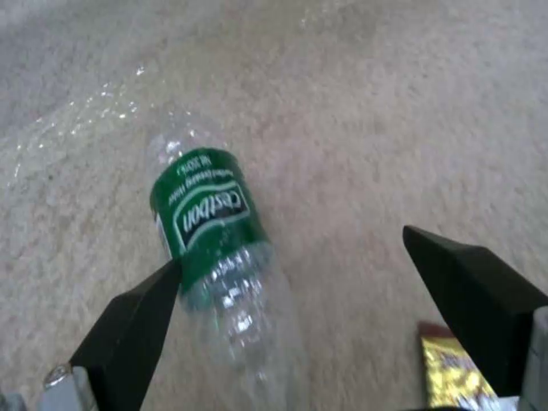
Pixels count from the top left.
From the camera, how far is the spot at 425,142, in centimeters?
The spot at 425,142 sits 23.2 cm from the camera.
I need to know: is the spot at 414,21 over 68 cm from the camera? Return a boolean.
False
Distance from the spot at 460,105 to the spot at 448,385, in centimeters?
The actual distance between the spot at 448,385 and the spot at 460,105 is close to 17.6 cm.
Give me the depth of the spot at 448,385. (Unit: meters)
The depth of the spot at 448,385 is 0.166 m.
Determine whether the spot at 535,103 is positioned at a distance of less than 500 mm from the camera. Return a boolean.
True
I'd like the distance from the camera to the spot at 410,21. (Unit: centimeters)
Along the camera's viewing axis, the spot at 410,21 is 28.0 cm out.
